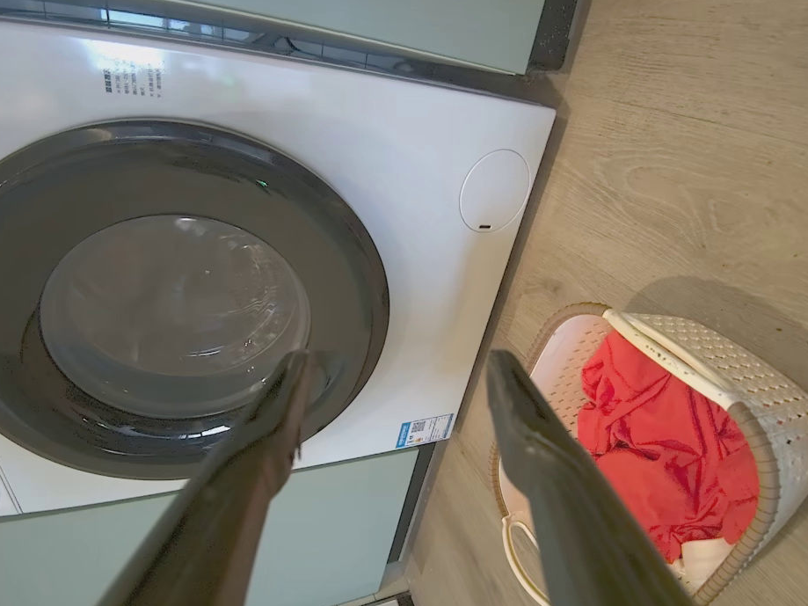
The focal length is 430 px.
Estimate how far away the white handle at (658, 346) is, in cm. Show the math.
Physical size: about 10.8 cm
Edges: (607, 310), (735, 400)
Size in the image = sqrt((735 - 607)^2 + (400 - 310)^2) = 156 px
Depth = focal length * physical size / size in the image = 430 * 10.8 / 156 = 29.8 cm
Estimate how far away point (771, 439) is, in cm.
25.9
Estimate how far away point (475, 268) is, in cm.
64.6
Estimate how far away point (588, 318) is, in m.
0.41
